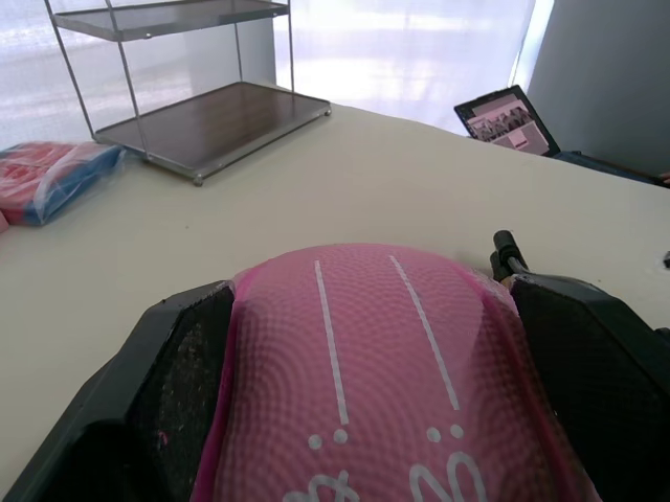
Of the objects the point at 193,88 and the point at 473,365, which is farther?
the point at 193,88

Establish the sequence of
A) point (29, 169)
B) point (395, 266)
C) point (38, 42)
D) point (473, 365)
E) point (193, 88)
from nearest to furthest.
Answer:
point (473, 365) < point (395, 266) < point (29, 169) < point (38, 42) < point (193, 88)

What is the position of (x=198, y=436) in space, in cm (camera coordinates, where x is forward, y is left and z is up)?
(7.4, 2.5, -3.3)

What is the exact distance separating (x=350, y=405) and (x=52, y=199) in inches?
18.16

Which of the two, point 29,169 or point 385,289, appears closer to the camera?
point 385,289

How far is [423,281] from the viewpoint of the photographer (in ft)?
0.339

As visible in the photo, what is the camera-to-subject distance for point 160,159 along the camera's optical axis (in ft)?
1.627

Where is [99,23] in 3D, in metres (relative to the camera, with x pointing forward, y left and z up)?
(0.439, 0.256, 0.248)

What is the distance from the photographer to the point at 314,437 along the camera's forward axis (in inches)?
2.85

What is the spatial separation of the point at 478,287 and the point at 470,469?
4.7 centimetres

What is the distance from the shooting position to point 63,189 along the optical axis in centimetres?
43.4

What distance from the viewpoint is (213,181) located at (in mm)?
490

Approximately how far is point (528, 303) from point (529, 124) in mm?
1114

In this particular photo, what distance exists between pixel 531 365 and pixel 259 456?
5.9 centimetres

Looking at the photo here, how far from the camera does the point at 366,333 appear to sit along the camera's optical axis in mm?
87

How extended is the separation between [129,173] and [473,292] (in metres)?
0.502

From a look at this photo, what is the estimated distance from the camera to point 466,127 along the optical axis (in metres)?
0.940

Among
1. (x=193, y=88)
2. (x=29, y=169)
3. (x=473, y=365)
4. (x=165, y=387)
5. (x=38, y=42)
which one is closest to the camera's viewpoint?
(x=165, y=387)

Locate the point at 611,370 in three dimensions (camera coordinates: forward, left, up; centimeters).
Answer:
(6.4, -4.3, -1.9)

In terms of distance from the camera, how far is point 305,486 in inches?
2.67

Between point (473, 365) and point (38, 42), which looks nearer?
point (473, 365)

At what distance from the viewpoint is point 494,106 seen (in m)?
1.017
